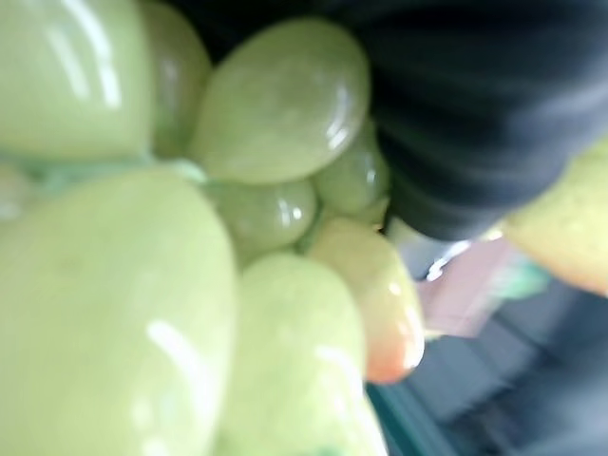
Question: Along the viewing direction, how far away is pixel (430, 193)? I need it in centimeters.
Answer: 7.5cm

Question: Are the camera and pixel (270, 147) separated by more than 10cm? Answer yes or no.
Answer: No

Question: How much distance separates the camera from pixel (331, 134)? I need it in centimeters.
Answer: 6.2cm

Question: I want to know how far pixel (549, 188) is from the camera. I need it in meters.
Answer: 0.073m

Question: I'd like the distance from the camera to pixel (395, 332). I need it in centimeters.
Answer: 8.1cm

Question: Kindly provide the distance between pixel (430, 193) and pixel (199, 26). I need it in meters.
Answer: 0.068m

